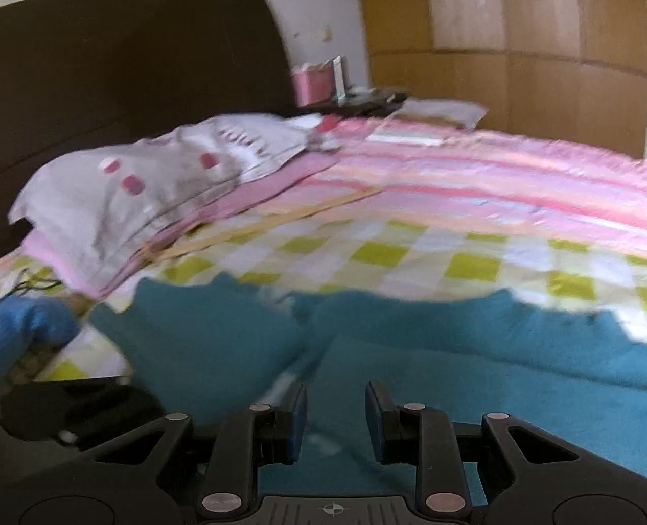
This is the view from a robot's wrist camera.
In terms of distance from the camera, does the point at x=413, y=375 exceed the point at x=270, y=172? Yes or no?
No.

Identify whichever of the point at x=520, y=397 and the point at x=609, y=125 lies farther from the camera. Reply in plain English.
It's the point at x=609, y=125.

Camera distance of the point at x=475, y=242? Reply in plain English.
Roughly 45.8 cm from the viewpoint.

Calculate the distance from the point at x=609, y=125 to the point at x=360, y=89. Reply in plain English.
About 137.4 cm apart.

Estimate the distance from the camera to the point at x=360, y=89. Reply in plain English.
Looks like 170.1 cm.

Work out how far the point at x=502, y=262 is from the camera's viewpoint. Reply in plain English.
Depth: 40.5 cm.

